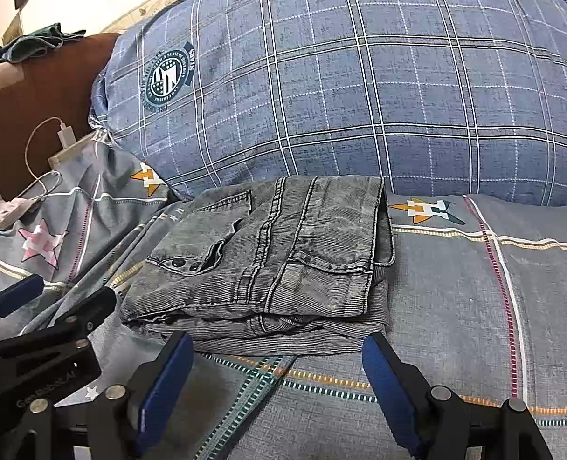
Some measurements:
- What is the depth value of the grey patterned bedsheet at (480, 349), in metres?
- 0.173 m
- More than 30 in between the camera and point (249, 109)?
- no
